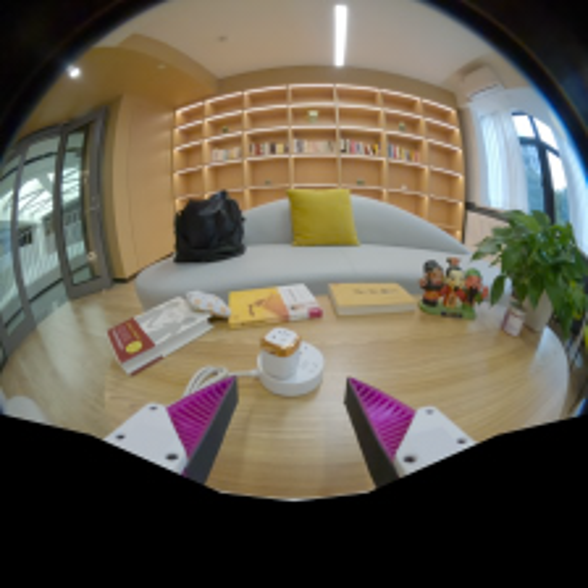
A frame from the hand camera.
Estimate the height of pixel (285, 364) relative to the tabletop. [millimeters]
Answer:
About 61 millimeters
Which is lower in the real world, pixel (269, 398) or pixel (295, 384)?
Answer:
Pixel (269, 398)
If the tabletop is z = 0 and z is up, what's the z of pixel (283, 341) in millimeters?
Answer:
About 89 millimeters
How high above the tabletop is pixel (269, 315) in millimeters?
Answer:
About 16 millimeters
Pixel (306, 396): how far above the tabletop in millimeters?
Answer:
About 0 millimeters
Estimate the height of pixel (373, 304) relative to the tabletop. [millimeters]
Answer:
About 23 millimeters
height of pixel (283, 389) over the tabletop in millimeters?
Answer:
About 16 millimeters
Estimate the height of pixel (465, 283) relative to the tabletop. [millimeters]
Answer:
About 79 millimeters
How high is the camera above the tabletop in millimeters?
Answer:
About 259 millimeters
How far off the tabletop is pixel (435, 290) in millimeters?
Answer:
About 55 millimeters
